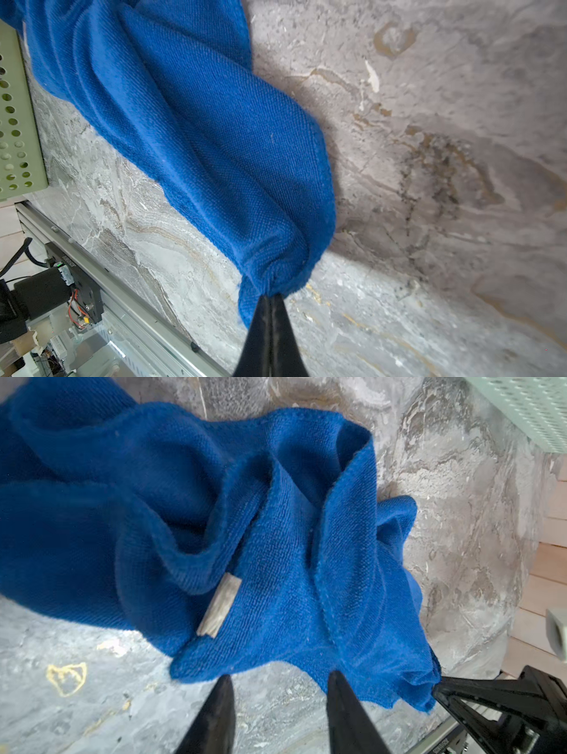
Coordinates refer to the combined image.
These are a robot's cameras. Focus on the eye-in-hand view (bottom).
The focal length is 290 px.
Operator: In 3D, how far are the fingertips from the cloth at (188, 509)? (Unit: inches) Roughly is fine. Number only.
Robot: 3
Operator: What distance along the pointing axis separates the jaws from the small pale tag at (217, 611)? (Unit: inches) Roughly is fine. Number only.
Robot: 1
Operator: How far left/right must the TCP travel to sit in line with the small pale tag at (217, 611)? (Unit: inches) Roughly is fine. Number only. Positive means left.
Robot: +1
